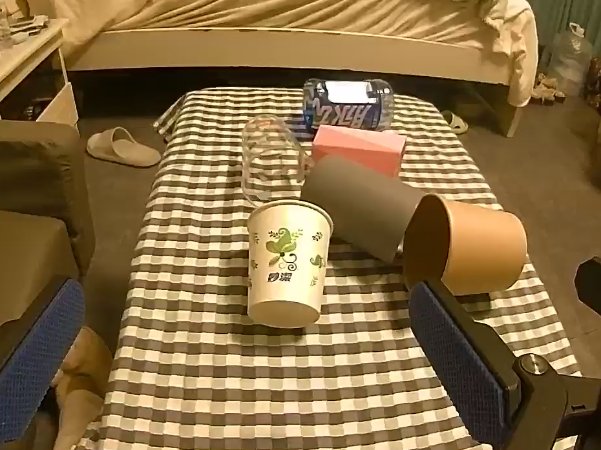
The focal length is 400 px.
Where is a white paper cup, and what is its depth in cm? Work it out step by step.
Pixel: (290, 233)
Edges: (290, 200), (290, 328)
Size in pixels = 328 − 200 = 128 px
Physical size ≈ 9.8 cm
Distance from the camera = focal length × physical size / size in pixels = 400 × 9.8 / 128 = 30.6 cm
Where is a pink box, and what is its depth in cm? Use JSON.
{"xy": [380, 152], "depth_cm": 38.9}
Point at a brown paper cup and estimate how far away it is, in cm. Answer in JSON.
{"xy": [462, 245], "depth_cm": 26.4}
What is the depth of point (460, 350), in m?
0.08
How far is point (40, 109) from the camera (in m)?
1.21
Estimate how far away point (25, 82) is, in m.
1.21
